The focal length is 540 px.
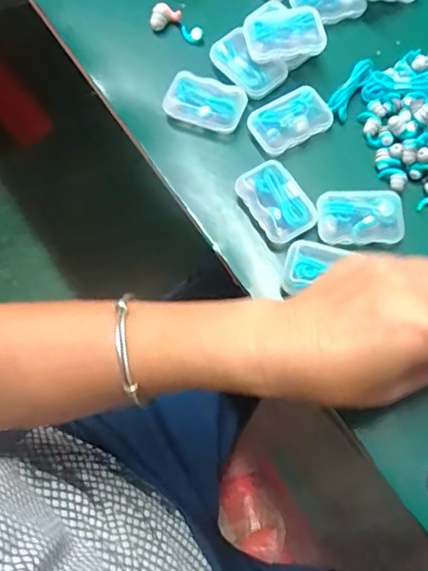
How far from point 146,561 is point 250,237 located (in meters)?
0.224

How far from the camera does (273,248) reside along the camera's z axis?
0.361 metres

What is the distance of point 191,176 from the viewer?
378 mm

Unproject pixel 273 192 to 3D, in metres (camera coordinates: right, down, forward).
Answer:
(0.041, -0.062, 0.356)

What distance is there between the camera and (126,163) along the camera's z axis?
133.1 cm

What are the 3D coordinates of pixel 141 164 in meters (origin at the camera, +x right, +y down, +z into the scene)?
(-0.175, -0.299, 1.344)

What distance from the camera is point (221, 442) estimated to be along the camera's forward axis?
503 millimetres

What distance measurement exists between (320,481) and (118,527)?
29.8 cm

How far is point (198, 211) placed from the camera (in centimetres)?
36.9

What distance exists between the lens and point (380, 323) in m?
0.252

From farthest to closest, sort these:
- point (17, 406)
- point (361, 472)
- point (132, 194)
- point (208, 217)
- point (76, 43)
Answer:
point (132, 194)
point (361, 472)
point (76, 43)
point (208, 217)
point (17, 406)

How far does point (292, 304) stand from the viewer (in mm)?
286

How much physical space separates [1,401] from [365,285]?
0.203 m

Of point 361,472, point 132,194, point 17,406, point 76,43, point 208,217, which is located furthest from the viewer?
point 132,194

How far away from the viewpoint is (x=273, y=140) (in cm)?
37.0

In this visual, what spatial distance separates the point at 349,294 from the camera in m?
0.269

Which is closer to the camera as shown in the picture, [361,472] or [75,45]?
[75,45]

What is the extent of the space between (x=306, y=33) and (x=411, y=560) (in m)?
0.531

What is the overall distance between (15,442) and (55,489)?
2.73 inches

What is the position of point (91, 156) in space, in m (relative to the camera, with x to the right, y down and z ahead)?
(-0.287, -0.309, 1.313)

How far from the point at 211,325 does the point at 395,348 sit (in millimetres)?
94

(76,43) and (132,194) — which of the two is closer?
(76,43)

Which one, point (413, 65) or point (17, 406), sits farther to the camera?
point (413, 65)
